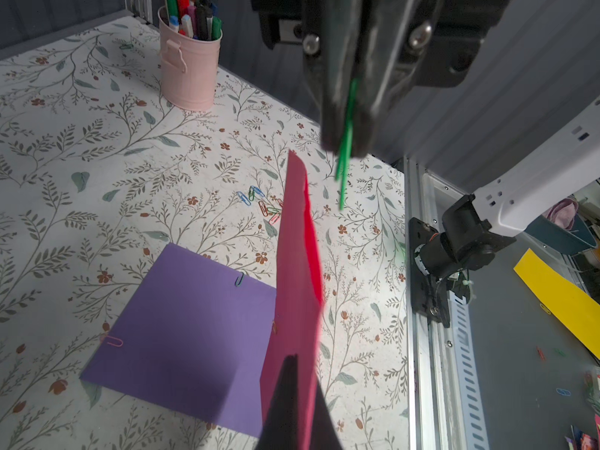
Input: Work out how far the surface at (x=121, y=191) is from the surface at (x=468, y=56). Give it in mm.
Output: 380
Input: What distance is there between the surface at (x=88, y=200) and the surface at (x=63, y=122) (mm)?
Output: 134
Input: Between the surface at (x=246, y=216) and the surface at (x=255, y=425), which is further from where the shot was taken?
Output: surface at (x=246, y=216)
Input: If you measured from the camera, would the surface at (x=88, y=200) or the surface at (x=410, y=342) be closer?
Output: surface at (x=88, y=200)
